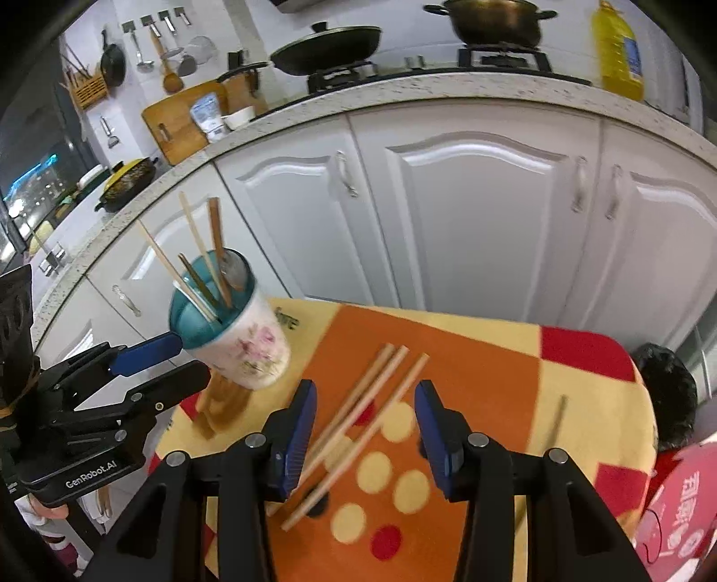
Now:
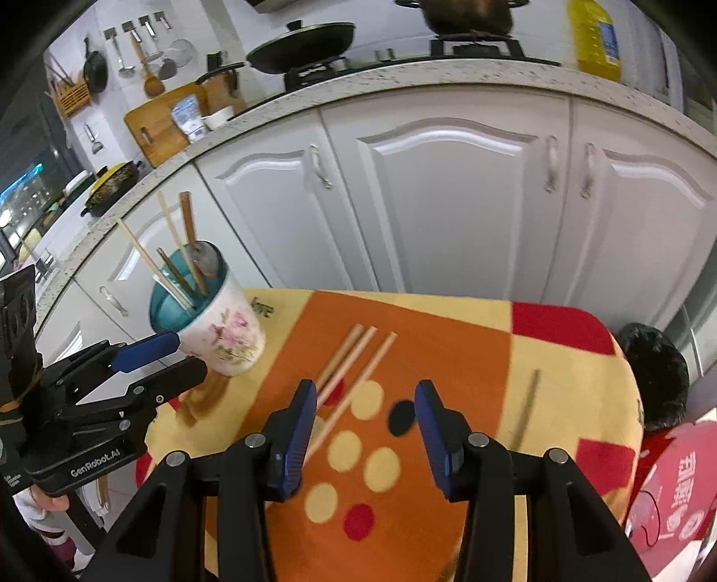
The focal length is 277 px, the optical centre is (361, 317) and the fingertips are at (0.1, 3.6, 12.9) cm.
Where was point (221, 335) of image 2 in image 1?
[247, 349]
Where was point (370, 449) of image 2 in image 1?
[400, 472]
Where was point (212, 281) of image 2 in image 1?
[239, 293]
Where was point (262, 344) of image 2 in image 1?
[287, 358]
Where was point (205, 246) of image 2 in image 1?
[231, 255]
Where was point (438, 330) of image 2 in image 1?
[469, 352]
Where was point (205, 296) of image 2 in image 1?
[231, 309]
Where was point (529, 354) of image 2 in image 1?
[556, 380]
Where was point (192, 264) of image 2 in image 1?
[217, 273]
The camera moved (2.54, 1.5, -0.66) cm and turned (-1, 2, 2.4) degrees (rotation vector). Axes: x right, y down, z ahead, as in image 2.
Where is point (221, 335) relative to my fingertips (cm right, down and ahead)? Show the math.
In image 1: (247, 349)
Lens distortion: too large to triangulate
Estimated depth ≈ 27.4 cm
Right of the camera ≈ -15.3 cm
Down from the camera ≈ 1.9 cm
From the fingertips = (right, down, depth) - fingertips = (-15.3, 1.9, 27.4) - (0.1, 3.6, 12.9) = (-15.4, -1.7, 14.5) cm
Is that point where the fingertips would close? no
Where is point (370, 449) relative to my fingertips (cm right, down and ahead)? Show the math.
In image 1: (400, 472)
Lens distortion: too large to triangulate
Estimated depth ≈ 23.4 cm
Right of the camera ≈ 0.8 cm
Down from the camera ≈ 12.2 cm
From the fingertips = (right, down, depth) - fingertips = (0.8, 12.2, 23.4) - (0.1, 3.6, 12.9) = (0.7, 8.6, 10.5) cm
Is that point where the fingertips would close? no
